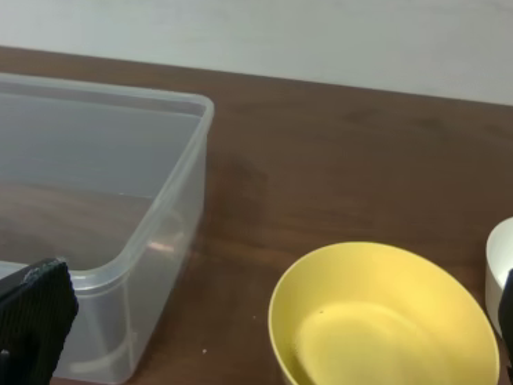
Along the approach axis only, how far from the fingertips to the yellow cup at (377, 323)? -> 14.0 cm
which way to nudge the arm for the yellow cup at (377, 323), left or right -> Right
